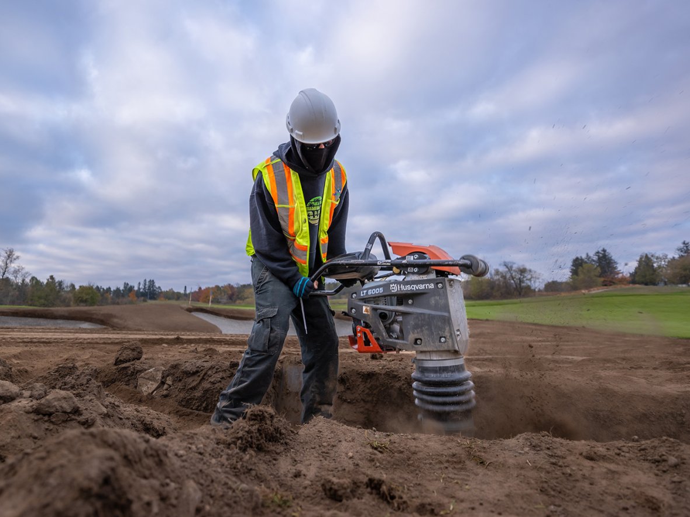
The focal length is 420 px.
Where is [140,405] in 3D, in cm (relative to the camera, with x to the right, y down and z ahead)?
(-226, 161, 468)

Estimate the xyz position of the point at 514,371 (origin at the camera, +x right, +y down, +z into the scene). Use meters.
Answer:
(2.13, 1.42, 5.36)

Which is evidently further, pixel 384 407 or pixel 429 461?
pixel 384 407

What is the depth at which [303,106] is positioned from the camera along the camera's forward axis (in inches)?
139

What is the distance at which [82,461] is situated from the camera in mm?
1073

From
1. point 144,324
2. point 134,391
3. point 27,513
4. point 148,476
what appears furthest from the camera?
point 144,324

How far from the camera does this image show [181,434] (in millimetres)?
1881

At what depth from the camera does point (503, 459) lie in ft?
7.07

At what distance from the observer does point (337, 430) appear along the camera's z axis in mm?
2414

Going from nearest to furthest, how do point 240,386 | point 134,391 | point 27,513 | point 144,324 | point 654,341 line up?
point 27,513 → point 240,386 → point 134,391 → point 654,341 → point 144,324

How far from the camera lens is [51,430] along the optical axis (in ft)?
6.91

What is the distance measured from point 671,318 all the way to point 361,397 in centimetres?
1325

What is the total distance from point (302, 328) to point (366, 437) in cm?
164

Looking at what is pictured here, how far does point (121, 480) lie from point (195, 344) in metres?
9.06

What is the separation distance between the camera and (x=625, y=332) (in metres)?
10.6

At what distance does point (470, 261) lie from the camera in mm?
3139

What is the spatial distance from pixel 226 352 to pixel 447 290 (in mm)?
5201

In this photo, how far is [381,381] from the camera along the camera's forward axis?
5.05 m

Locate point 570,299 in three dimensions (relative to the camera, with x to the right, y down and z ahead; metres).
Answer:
(3.86, 0.69, 7.25)

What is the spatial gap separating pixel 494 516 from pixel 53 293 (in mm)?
40688

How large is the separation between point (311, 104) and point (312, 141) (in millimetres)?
302

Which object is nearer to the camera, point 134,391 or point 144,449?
point 144,449

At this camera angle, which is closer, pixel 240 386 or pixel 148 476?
pixel 148 476
